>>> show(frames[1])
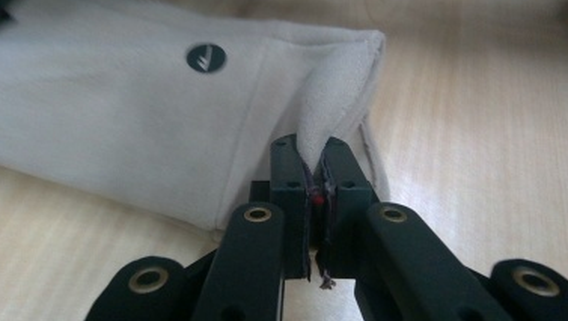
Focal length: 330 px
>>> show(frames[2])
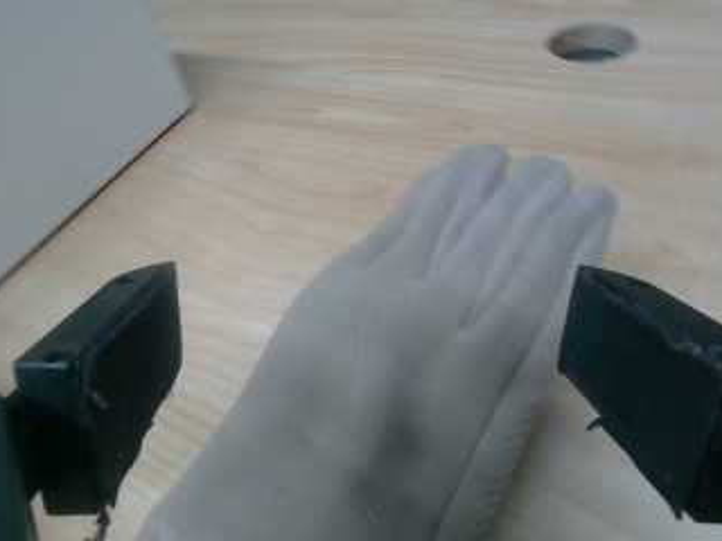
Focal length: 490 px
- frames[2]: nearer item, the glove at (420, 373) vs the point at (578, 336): The point at (578, 336)
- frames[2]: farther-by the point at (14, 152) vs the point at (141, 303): 16.4 cm
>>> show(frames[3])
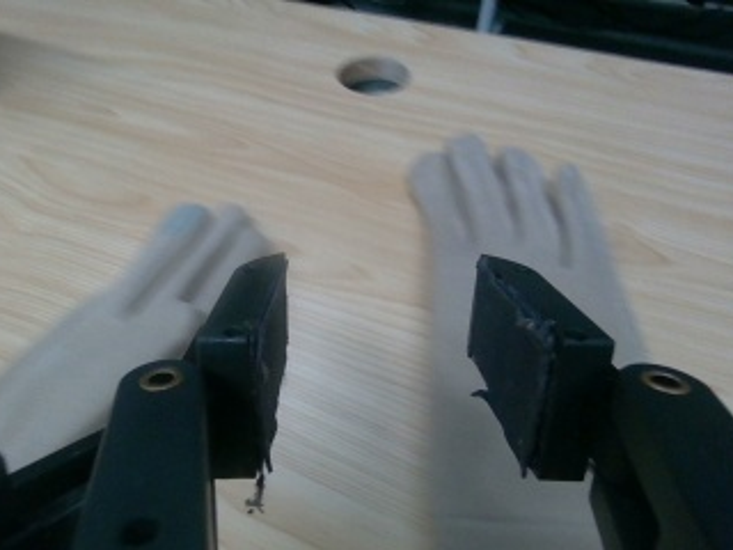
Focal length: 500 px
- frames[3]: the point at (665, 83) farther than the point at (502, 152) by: 5.4 cm
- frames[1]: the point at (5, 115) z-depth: 13.0 cm
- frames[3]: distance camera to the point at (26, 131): 30.1 cm
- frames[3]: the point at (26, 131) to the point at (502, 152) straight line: 29.5 cm
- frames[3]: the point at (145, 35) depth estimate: 38.0 cm
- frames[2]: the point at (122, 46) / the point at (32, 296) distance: 15.6 cm
